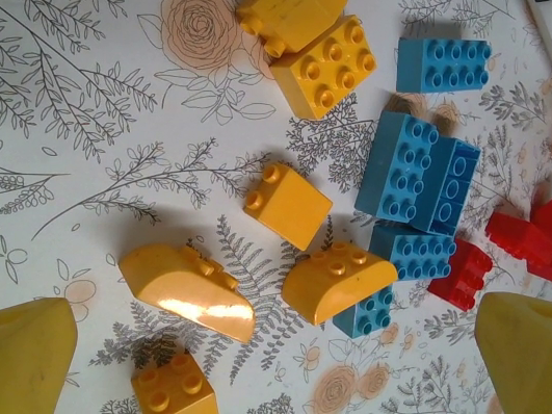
Query: from the fingertips, is the blue lego seen at column 434, row 66 under 11 cm away
Result: No.
Query: how far is the red lego seen at column 470, row 263 in front of gripper along the direction its pointing
[centimeters] A rough figure will do. Leave out the unit.
Result: 17
Query: Operator question: is the red lego seen at column 470, row 263 on the right of the gripper?
Result: Yes.
